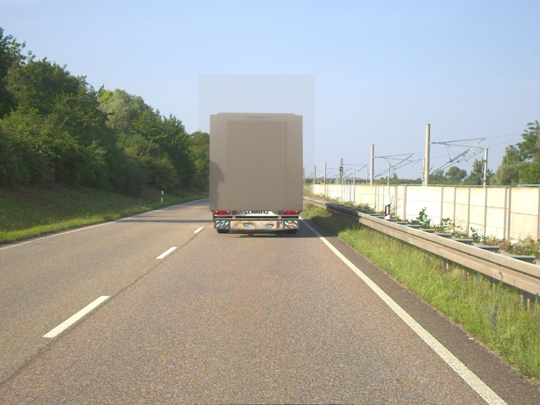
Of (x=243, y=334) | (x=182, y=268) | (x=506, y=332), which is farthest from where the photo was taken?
(x=182, y=268)

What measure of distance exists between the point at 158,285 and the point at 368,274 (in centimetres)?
383

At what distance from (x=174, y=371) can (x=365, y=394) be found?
5.73ft

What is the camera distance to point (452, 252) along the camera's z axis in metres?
17.3

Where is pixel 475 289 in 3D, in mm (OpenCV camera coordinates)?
(2596, 1092, 14579)

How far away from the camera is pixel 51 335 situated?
1116 cm

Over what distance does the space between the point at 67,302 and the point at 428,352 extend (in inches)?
217

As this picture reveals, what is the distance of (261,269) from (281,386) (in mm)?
11306

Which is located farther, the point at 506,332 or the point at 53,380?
the point at 506,332

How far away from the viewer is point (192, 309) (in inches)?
541

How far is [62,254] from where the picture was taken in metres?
23.1

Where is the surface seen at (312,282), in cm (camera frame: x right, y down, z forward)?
(64, 119, 1743)

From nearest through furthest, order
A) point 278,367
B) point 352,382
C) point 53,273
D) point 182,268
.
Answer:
point 352,382 → point 278,367 → point 53,273 → point 182,268

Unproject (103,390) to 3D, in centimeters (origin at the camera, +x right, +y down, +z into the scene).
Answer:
(-120, 135, 834)

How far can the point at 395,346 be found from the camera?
10738 millimetres

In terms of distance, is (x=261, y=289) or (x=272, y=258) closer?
(x=261, y=289)

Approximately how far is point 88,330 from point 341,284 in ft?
20.8

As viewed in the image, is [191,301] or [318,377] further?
[191,301]

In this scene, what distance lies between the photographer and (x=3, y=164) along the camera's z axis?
5011 cm

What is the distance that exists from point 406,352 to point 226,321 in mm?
2702

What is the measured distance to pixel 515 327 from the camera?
10932 millimetres

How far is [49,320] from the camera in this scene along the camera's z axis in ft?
41.0

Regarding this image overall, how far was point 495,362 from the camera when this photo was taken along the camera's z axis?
9.81 meters
